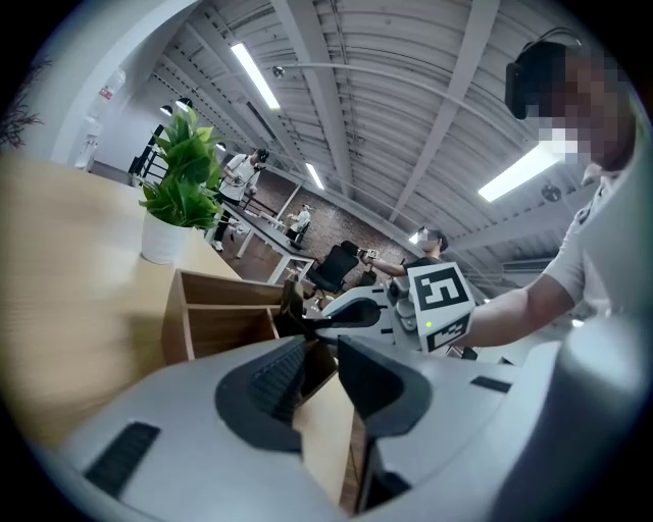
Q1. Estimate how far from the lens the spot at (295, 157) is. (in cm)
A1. 419.0 centimetres

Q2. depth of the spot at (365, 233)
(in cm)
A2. 464.8 centimetres

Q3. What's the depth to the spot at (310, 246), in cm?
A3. 497.2 centimetres

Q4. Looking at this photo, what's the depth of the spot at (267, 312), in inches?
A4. 6.7 inches

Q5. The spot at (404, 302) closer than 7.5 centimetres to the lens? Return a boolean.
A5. False

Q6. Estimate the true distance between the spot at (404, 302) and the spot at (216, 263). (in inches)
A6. 18.6 inches

